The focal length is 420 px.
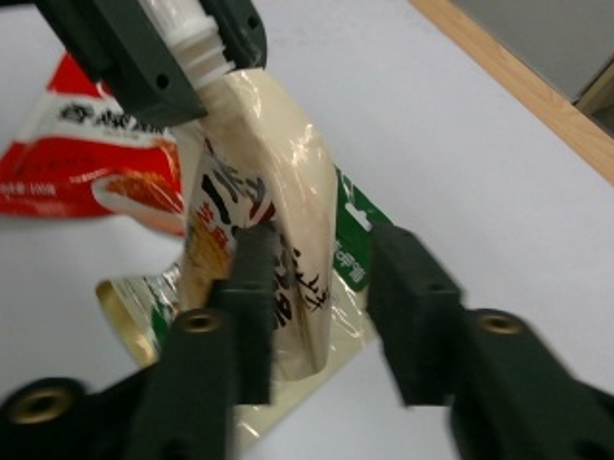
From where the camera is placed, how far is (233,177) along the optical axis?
0.12 m

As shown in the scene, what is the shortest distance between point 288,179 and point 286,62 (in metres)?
0.32

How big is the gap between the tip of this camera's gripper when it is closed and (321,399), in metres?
0.15

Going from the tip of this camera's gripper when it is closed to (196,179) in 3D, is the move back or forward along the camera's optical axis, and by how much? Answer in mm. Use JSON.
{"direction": "forward", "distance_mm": 19}

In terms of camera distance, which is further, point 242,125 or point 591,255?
point 591,255

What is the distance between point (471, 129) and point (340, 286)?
210 millimetres

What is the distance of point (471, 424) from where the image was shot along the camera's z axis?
66 mm

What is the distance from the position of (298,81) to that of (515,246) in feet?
0.76

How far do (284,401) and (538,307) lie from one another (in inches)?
7.34

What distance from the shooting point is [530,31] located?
54.35 inches

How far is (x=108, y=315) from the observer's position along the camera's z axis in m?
0.23

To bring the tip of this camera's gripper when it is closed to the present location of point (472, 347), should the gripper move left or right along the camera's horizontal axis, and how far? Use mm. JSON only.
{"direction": "right", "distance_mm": 23}

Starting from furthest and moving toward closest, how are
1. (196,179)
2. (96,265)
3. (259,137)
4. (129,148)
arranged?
(129,148) → (96,265) → (196,179) → (259,137)

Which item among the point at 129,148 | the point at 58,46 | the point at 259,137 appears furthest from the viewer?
the point at 58,46

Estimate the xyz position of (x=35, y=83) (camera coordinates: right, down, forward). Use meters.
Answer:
(-0.224, -0.122, 0.332)

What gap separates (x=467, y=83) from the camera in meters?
0.42

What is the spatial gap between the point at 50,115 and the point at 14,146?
0.123ft

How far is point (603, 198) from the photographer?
36.0cm

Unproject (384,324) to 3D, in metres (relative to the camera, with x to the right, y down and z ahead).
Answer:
(0.017, 0.021, 0.091)

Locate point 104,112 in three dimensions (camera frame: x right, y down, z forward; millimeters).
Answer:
(-159, -93, 318)

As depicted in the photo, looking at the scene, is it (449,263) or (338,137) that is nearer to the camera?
(449,263)

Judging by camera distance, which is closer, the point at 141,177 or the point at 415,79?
the point at 141,177

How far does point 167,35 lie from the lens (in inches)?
3.73

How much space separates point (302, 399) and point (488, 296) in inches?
5.82

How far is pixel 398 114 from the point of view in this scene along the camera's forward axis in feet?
1.24

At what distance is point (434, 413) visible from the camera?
0.24 meters

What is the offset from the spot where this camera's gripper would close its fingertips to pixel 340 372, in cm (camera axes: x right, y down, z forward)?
(1.6, 7.8, 13.4)
